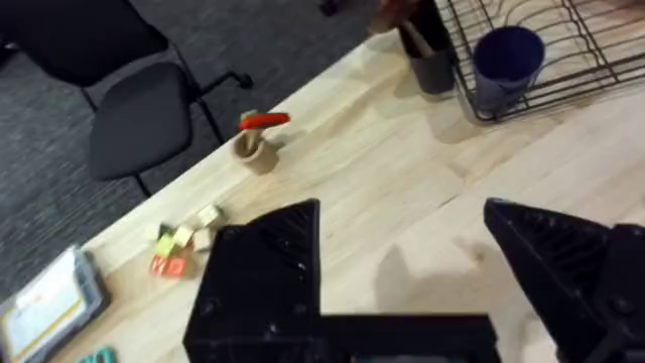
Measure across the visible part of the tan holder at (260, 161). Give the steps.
Actual size: about 7.9 cm
Opposite edges: (235, 136), (273, 167)
Size in the image = sqrt((273 - 235)^2 + (167 - 136)^2) = 49 px
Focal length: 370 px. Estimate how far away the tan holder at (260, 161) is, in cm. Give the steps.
Distance from the camera = focal length * actual size / size in the image = 370 * 7.9 / 49 = 59.7 cm
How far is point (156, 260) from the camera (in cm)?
59.7
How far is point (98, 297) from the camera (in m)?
0.609
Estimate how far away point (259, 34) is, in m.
1.929
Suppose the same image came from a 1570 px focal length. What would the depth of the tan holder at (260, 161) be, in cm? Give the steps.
Distance from the camera = focal length * actual size / size in the image = 1570 * 7.9 / 49 = 253.1 cm
